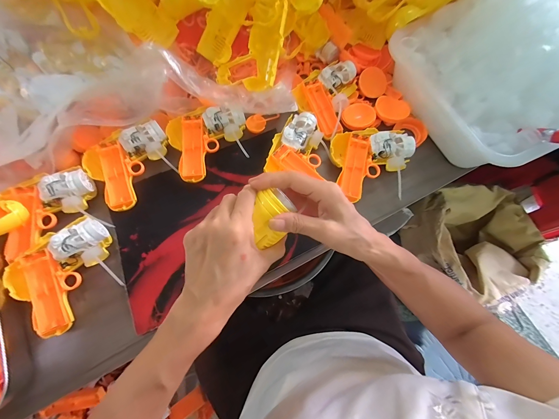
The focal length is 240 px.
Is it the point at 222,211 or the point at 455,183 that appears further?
the point at 455,183

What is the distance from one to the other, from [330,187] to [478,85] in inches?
13.56

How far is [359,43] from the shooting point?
18.75 inches

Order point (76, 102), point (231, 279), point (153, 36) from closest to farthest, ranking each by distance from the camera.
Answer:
point (231, 279) < point (76, 102) < point (153, 36)

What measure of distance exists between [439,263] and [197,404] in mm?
665

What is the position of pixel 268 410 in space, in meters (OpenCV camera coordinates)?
(-0.015, 0.273, 0.328)

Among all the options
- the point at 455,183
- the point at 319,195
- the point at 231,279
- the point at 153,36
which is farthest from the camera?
the point at 455,183

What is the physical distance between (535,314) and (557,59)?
1.241m

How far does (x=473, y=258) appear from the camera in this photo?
0.786 meters

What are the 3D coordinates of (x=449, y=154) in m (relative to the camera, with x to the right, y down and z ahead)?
(0.297, -0.096, 0.421)

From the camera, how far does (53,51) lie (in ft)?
1.263

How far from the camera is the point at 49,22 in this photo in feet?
1.234

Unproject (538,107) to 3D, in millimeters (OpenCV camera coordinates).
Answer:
(392, -155, 366)

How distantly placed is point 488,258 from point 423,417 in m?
0.816

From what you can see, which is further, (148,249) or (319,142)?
(319,142)

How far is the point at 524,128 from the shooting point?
0.371 metres

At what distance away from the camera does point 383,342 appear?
425 mm

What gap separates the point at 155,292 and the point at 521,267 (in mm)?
1085

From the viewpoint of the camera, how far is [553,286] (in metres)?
1.129

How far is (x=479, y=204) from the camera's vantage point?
829 mm

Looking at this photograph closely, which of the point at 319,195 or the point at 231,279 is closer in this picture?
the point at 231,279

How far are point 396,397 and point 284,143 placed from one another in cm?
35.3

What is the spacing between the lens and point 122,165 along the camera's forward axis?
1.292ft
